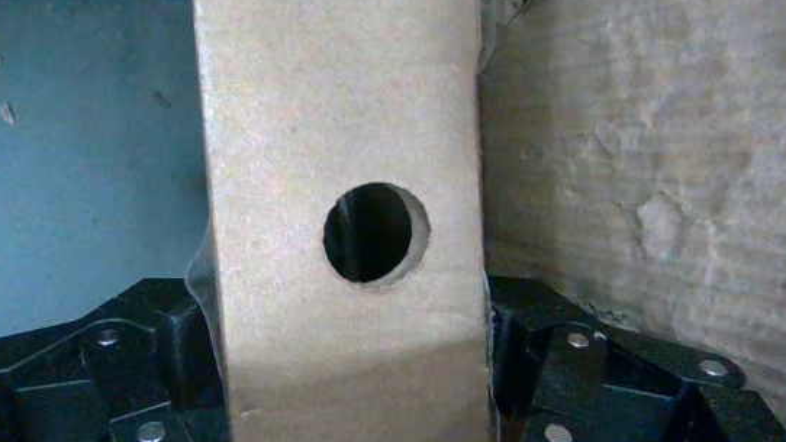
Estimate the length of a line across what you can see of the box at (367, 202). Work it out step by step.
Real size ≈ 5.2 cm
Endpoints: (210, 212), (481, 195)
Apparent size = √((481 - 210)² + (212 - 195)²) = 272 px
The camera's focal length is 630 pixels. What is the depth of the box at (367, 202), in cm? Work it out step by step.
Depth = focal length × real size / apparent size = 630 × 5.2 / 272 = 12.0 cm
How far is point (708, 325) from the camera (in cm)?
10.6
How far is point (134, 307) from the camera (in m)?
0.12
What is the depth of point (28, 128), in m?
0.25
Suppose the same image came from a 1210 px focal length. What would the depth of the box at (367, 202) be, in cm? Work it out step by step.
Depth = focal length × real size / apparent size = 1210 × 5.2 / 272 = 23.1 cm
